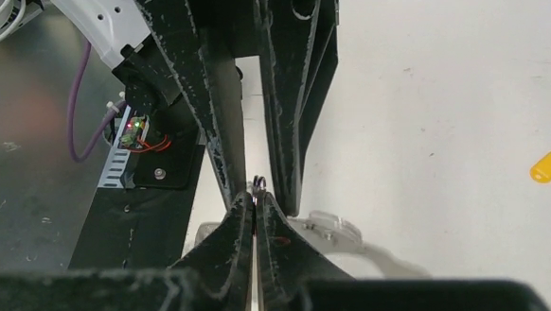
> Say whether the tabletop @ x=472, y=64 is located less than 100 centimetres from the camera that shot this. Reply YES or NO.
YES
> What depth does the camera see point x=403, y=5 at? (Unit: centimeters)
62.3
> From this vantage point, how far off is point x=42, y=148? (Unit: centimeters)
53.8
